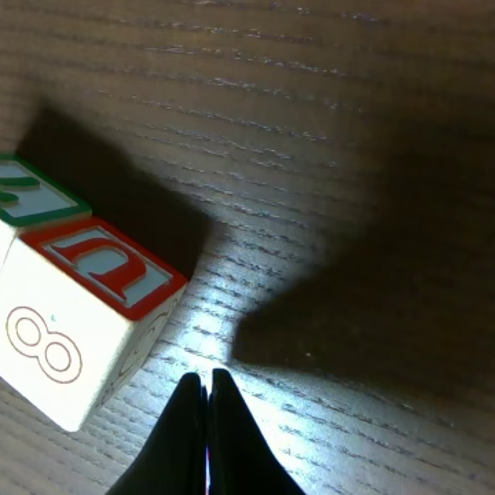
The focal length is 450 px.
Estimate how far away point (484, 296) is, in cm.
8.5
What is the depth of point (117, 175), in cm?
10.8
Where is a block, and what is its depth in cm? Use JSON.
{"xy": [87, 290], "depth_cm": 8.2}
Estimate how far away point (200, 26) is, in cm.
9.5
